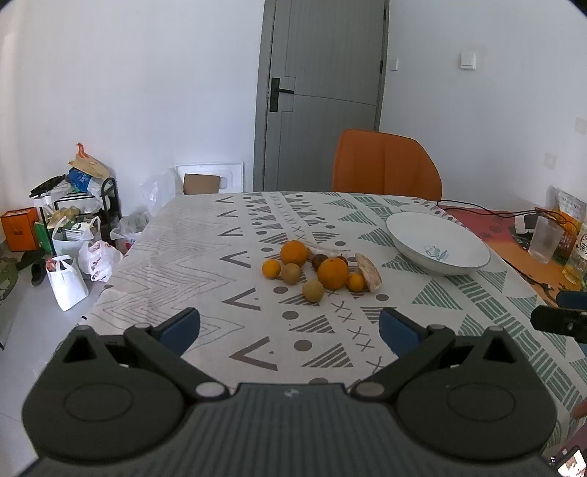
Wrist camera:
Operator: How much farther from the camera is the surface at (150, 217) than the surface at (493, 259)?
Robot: 1.15 m
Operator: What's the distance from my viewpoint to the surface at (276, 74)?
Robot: 1.50 m
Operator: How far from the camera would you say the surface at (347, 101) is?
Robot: 1.67 m
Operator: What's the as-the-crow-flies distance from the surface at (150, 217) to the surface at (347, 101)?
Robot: 1.52 m
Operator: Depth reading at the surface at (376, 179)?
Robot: 0.95 m
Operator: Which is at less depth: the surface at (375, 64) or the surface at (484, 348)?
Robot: the surface at (484, 348)
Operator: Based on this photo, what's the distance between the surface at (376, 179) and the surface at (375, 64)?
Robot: 1.24 m
